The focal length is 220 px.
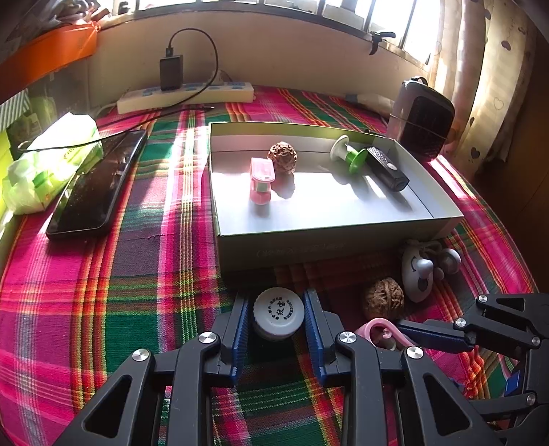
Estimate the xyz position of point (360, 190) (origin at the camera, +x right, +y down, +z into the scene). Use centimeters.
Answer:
(8.9, -3.5, 22.0)

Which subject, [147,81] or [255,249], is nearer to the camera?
[255,249]

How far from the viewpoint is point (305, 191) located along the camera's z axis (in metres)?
0.20

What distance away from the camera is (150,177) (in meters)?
0.19

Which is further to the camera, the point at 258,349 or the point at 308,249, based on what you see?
the point at 308,249

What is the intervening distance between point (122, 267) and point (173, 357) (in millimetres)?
89

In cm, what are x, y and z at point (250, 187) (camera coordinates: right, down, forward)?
(-1.9, -2.8, 17.4)

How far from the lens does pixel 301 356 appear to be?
108mm

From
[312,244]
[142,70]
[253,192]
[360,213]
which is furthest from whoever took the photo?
[142,70]

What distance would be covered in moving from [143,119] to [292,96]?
0.32 m

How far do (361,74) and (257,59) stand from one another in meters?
0.28

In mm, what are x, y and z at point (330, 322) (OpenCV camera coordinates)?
(24, 42, 87)

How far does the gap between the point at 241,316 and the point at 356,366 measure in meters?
0.05

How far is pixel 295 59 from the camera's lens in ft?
1.42

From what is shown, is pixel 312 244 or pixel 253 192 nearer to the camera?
pixel 312 244

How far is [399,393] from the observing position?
54 mm

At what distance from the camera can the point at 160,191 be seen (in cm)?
17.9

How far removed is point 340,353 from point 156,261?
12.4 cm

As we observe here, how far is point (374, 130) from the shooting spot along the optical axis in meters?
0.39

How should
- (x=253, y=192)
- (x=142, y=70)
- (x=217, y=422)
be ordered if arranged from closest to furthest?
(x=217, y=422) < (x=253, y=192) < (x=142, y=70)

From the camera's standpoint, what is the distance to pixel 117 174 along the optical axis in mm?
172

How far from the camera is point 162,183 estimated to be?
186mm

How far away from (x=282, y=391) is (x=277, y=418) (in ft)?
0.05
